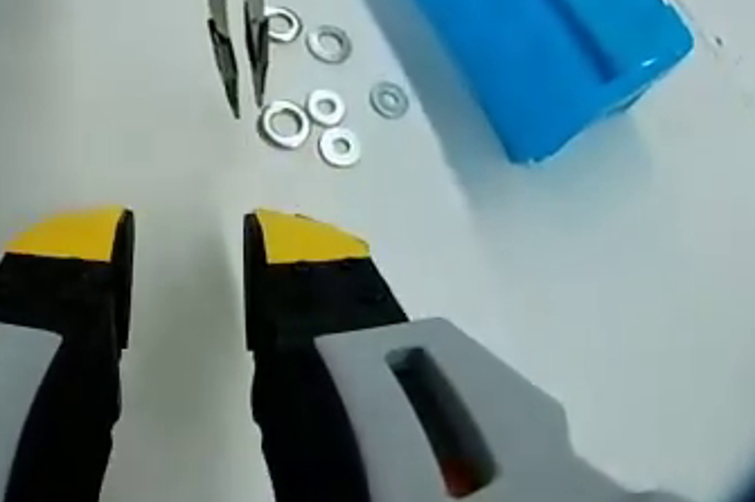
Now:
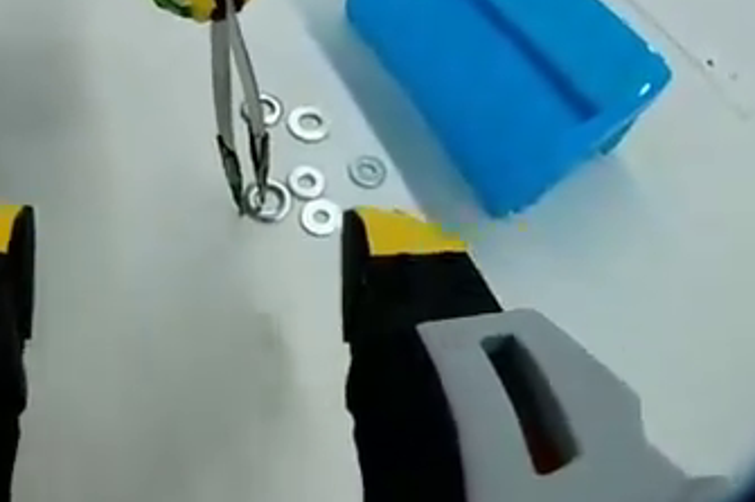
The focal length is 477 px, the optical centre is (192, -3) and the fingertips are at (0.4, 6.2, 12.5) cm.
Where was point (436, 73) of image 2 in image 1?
[465, 3]
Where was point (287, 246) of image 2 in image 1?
[305, 176]
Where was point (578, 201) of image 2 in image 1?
[595, 159]
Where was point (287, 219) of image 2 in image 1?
[304, 146]
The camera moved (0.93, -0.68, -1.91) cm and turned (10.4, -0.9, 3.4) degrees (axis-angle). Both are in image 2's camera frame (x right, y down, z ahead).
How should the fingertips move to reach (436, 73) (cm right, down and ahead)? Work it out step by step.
Match in image 1: (465, 3)
Lens distortion: too large to triangulate
Estimated depth ≈ 19.1 cm
Right of the camera ≈ 10.9 cm
Down from the camera ≈ 3.4 cm
Offset = (right, down, depth) − fingertips = (10.9, 3.4, 19.1) − (0.4, 6.2, 12.5) = (10.5, -2.8, 6.6) cm
Would the fingertips close on that exact spot? no
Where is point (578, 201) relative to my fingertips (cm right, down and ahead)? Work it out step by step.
Match in image 1: (595, 159)
Lens distortion: too large to triangulate
Estimated depth ≈ 14.9 cm
Right of the camera ≈ 17.7 cm
Down from the camera ≈ 9.3 cm
Offset = (right, down, depth) − fingertips = (17.7, 9.3, 14.9) − (0.4, 6.2, 12.5) = (17.3, 3.1, 2.4) cm
Would the fingertips close on that exact spot? no
